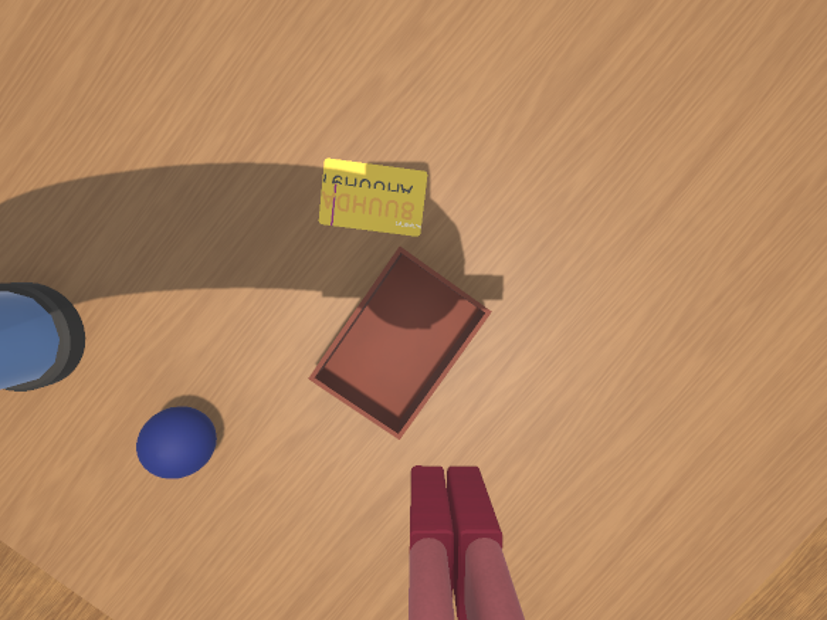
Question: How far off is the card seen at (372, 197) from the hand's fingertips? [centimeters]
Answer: 29.5 centimetres

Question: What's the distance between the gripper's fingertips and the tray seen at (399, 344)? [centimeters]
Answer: 25.9 centimetres

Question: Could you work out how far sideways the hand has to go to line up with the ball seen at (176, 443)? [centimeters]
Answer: 19.1 centimetres to the left

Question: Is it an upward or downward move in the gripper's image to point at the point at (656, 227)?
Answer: up

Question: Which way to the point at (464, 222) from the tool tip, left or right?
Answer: right

